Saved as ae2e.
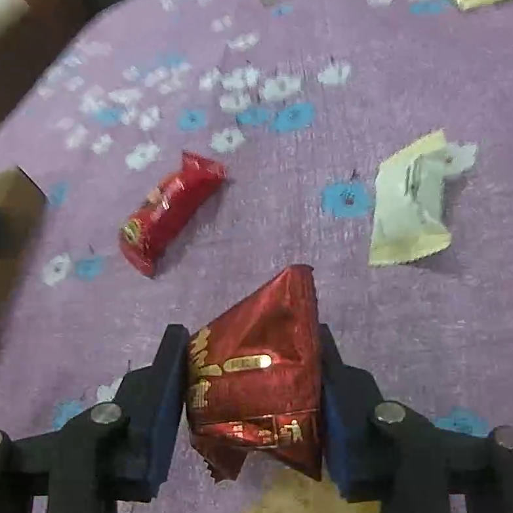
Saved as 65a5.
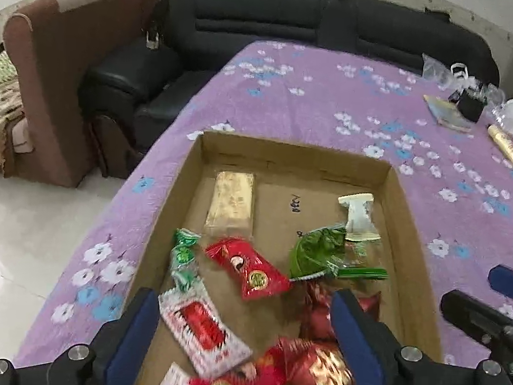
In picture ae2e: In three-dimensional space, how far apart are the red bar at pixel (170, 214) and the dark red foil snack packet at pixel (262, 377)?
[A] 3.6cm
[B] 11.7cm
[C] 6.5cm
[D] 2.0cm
B
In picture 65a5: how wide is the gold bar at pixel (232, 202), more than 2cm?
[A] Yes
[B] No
A
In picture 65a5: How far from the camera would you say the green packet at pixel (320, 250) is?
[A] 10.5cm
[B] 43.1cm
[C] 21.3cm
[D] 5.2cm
C
